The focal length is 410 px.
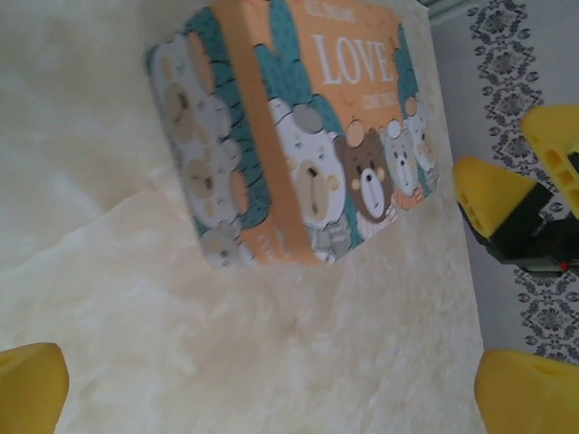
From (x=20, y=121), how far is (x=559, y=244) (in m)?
0.310

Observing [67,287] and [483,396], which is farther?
[67,287]

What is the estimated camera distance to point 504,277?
0.601 m

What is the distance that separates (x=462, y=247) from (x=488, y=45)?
0.296 metres

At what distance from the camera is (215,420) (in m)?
0.210

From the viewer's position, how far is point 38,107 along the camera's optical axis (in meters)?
0.164

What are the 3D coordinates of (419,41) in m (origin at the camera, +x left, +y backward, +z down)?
(-0.168, -0.542, -0.229)

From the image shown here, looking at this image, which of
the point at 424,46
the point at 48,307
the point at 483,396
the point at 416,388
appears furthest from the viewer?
the point at 424,46

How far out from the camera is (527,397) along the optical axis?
80 millimetres

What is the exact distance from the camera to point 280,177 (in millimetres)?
174

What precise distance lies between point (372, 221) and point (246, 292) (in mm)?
84

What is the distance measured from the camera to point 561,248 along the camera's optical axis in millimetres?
271

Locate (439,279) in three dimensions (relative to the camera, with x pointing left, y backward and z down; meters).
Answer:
(-0.168, -0.473, 0.071)

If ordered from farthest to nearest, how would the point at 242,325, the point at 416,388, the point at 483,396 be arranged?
the point at 416,388
the point at 242,325
the point at 483,396

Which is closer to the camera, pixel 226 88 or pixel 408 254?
pixel 226 88

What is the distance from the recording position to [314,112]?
0.623 feet

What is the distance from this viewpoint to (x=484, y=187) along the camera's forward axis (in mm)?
326

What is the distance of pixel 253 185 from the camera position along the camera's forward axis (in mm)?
184

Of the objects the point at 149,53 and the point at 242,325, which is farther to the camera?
the point at 242,325

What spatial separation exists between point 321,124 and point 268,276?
10.7cm

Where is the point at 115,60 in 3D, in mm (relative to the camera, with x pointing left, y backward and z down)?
(84, -195, -76)

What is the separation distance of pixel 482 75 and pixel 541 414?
2.065 feet

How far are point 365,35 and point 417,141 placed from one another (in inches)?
3.09
